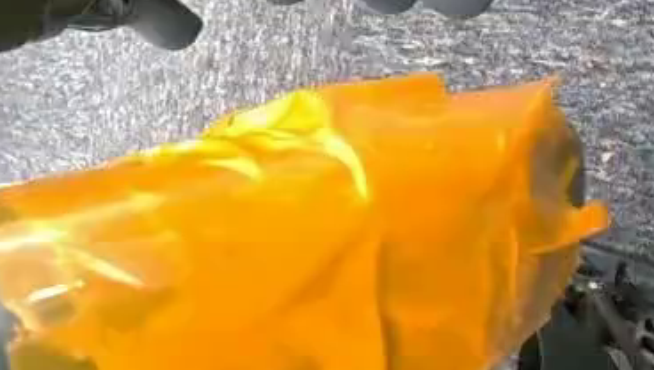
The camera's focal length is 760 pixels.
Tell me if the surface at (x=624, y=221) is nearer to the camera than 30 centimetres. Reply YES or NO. NO
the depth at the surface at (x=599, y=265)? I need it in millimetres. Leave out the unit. 551
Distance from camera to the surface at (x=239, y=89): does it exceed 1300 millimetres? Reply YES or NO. NO
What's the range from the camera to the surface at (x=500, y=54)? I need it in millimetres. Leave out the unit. 598
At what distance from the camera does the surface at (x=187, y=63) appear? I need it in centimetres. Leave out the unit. 83.1
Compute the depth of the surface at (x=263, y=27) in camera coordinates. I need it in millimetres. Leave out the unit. 753
